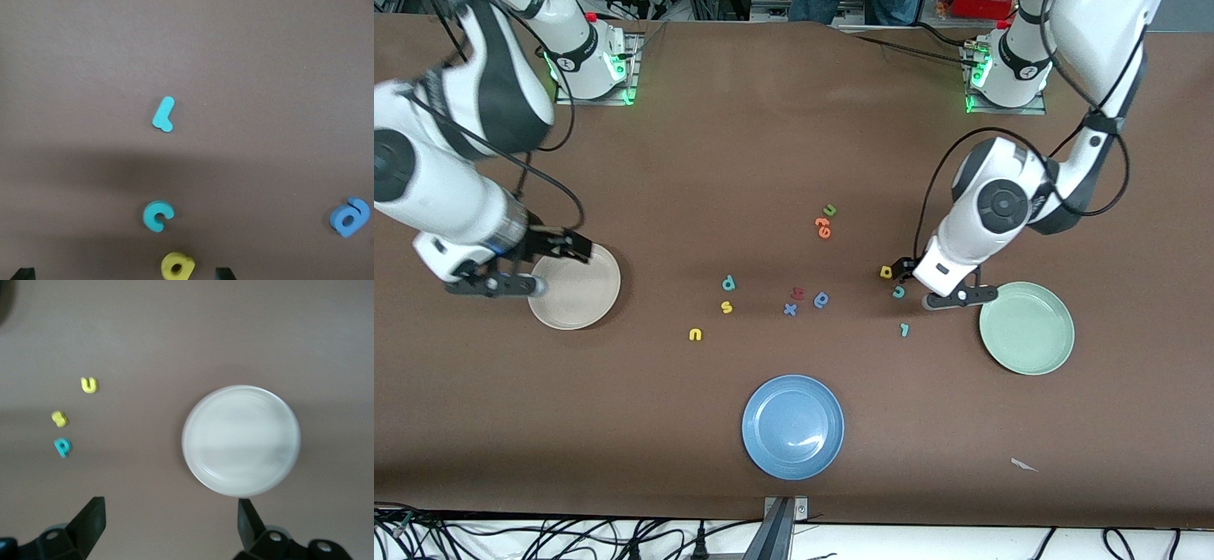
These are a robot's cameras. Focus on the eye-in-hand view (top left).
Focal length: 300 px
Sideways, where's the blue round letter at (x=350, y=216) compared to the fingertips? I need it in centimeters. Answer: Right by 19 cm
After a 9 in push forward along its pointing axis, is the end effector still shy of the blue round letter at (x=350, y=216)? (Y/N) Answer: N
